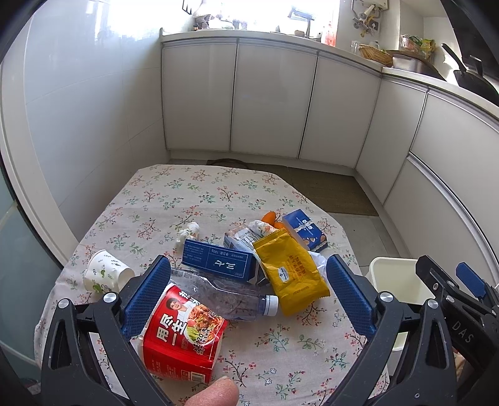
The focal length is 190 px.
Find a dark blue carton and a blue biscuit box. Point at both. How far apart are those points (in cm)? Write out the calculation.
Dark blue carton: at (218, 261), depth ≈ 26.1 cm
Blue biscuit box: at (306, 230), depth ≈ 38.5 cm
Difference across the image ≈ 16.3 cm
Depth difference = 38.5 - 26.1 = 12.4 cm
Distance = sqrt(difference across the image^2 + depth difference^2) = sqrt(16.3^2 + 12.4^2) = 20.5 cm
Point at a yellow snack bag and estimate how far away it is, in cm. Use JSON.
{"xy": [290, 272], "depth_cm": 27.3}
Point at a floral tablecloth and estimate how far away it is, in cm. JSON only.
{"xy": [193, 194], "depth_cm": 46.1}
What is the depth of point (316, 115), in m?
0.914
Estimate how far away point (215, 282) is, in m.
0.253
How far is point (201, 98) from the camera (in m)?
0.876
